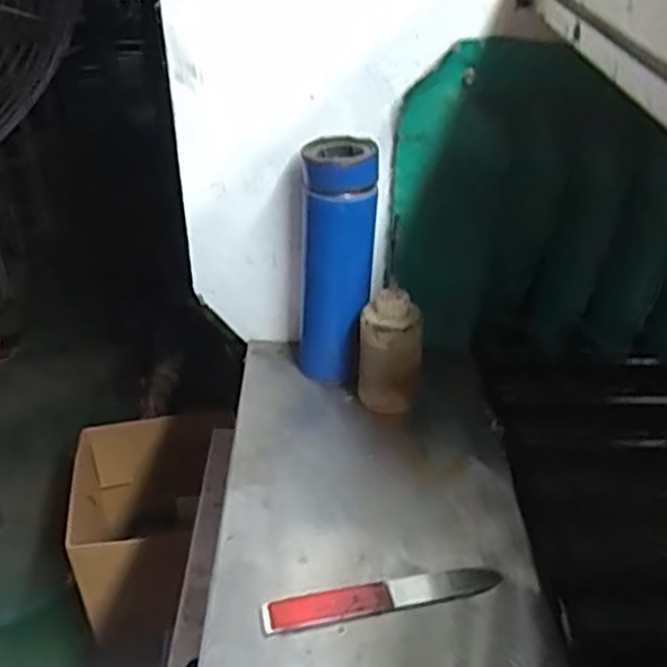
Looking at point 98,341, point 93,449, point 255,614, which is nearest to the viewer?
point 255,614

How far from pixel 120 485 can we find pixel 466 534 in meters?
0.84

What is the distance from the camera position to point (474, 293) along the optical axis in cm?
66.8

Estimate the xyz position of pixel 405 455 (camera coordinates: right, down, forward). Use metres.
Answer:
(0.061, 0.103, 0.611)

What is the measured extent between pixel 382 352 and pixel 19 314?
160.2 cm

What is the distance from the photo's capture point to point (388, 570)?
51.2cm

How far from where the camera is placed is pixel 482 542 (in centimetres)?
52.3

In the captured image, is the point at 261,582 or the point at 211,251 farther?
the point at 211,251

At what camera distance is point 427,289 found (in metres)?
0.66

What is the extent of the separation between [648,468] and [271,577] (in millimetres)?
367

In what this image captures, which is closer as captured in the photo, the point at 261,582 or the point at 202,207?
the point at 261,582

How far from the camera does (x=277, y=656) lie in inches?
18.13

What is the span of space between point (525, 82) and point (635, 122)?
96 mm

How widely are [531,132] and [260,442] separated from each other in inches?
13.89

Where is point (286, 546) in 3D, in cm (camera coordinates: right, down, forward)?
(-3.5, 15.7, 53.1)

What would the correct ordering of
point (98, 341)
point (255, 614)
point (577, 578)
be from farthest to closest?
point (98, 341)
point (577, 578)
point (255, 614)

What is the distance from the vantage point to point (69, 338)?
1946mm

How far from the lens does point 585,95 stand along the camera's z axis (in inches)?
23.36

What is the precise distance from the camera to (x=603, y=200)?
2.112 ft

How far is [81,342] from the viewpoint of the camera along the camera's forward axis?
194.5cm

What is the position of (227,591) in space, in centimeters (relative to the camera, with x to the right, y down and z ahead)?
(-7.3, 17.7, 49.3)

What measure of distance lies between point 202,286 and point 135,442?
1.873ft
